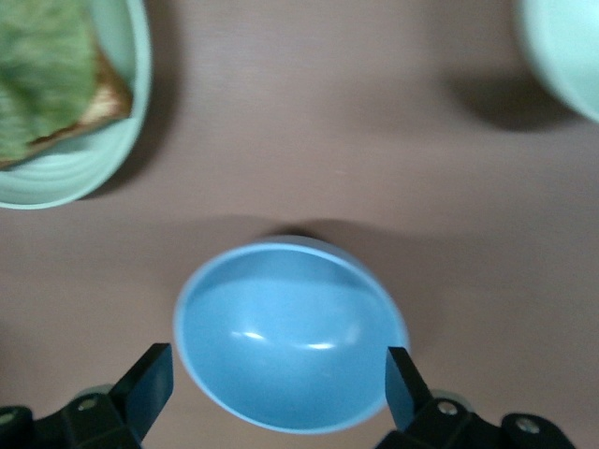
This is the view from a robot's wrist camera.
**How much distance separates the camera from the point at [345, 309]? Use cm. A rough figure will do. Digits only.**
25

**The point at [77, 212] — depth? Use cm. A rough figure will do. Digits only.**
26

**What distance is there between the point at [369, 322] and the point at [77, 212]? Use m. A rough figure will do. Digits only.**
0.22

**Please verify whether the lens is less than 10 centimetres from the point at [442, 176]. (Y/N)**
N

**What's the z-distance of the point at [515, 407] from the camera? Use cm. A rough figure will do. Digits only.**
28

